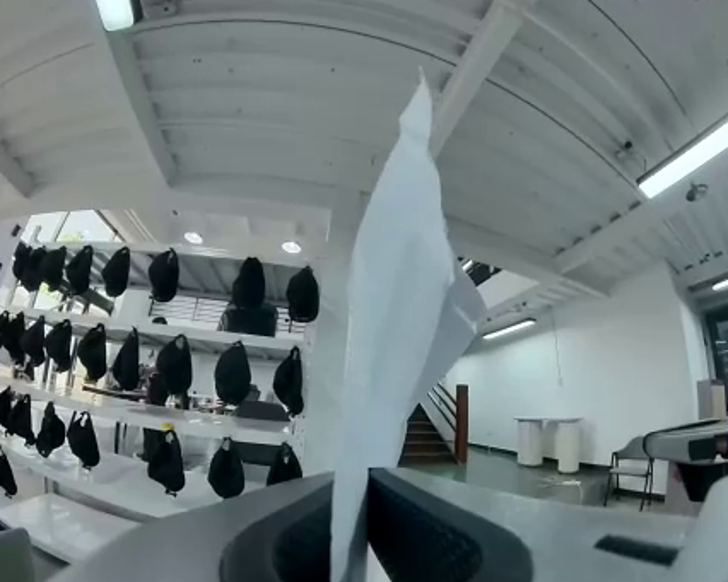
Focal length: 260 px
the surface at (489, 209) vs the surface at (494, 289) nearer: The surface at (489, 209)
larger camera distance the surface at (540, 203) or the surface at (323, 378): The surface at (540, 203)
the surface at (581, 343) camera depth: 10.1 ft
farther object (the surface at (231, 173) | the surface at (583, 442)): The surface at (583, 442)
measured distance the surface at (323, 378) to the surface at (489, 209): 6.4 ft
